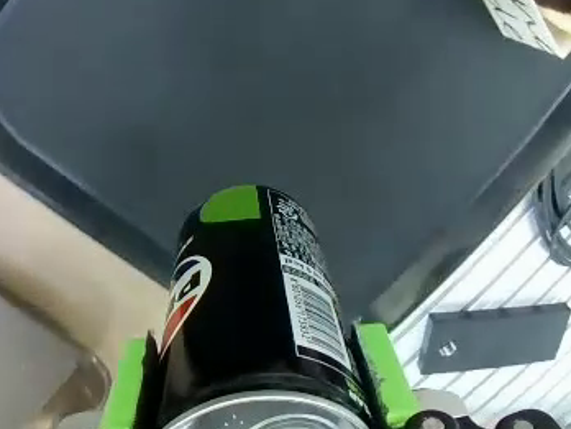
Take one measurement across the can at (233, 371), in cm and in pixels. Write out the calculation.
Physical size ≈ 4.1 cm
Edge pixels: (161, 390), (344, 343)
Size in the image = √((344 − 161)² + (390 − 343)²) = 189 px
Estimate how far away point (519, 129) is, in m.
0.274
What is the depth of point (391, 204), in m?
0.289
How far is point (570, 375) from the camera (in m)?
0.540
